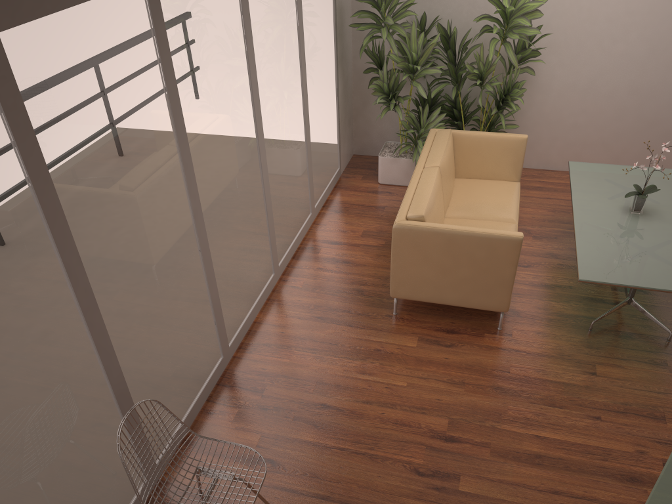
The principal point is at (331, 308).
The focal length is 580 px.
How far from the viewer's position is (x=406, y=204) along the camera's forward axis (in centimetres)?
417

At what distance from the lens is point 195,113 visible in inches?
125

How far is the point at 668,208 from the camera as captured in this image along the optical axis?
14.6ft

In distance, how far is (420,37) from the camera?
5209 millimetres

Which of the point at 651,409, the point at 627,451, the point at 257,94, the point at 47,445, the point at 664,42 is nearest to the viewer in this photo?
the point at 47,445

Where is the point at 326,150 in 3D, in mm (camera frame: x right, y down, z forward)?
(-51, -1551, 5698)

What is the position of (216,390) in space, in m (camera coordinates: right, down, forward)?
(-0.77, 0.55, 3.89)

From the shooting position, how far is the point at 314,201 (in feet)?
18.1

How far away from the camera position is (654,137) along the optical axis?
583cm

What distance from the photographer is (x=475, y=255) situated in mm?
3935

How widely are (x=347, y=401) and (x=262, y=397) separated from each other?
560mm

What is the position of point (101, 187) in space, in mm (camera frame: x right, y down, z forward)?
(-988, -519, 2486)

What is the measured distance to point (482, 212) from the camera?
4808 mm

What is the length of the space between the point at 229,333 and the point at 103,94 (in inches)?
76.6

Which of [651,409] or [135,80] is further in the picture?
[651,409]

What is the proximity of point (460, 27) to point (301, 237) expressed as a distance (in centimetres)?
265

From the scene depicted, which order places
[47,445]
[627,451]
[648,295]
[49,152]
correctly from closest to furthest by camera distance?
[49,152]
[47,445]
[627,451]
[648,295]

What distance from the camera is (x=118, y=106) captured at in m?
2.52

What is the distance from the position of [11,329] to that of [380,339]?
2619 mm

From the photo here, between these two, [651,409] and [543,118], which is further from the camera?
[543,118]

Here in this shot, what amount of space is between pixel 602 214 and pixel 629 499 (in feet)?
7.29

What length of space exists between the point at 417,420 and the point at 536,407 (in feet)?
2.52

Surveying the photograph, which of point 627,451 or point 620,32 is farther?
point 620,32
